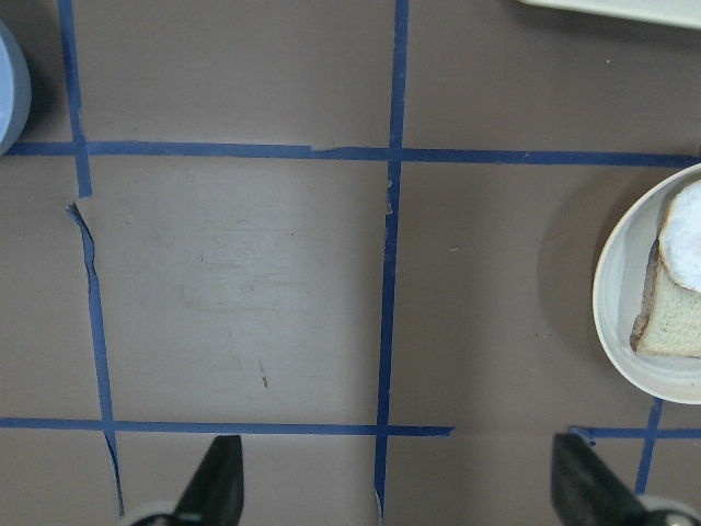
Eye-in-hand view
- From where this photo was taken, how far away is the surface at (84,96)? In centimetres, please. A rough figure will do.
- I'd estimate 38cm.
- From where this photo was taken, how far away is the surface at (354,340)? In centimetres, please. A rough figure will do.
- I'd estimate 43cm.
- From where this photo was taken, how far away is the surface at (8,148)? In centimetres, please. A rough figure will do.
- I'd estimate 37cm.
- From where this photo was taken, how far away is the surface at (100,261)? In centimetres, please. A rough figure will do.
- I'd estimate 41cm.
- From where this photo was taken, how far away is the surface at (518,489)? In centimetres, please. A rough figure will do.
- I'd estimate 47cm.
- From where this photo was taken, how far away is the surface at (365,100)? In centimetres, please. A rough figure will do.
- I'd estimate 38cm.
